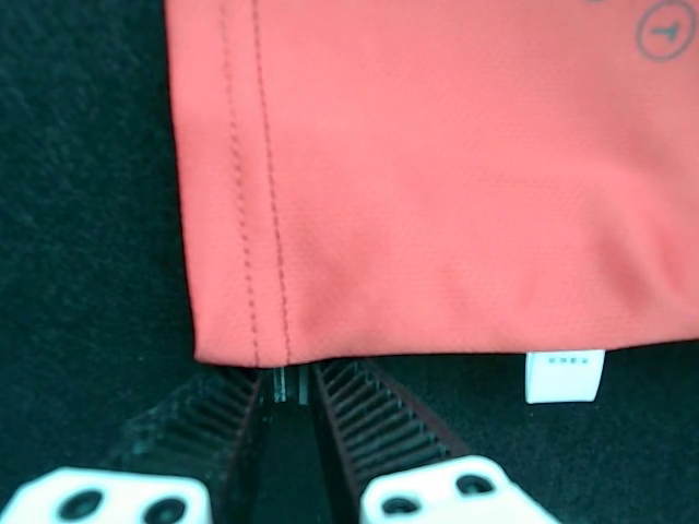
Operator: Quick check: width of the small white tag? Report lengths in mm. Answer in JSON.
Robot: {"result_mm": 17}
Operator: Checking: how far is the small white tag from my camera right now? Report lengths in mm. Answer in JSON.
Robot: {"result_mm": 115}
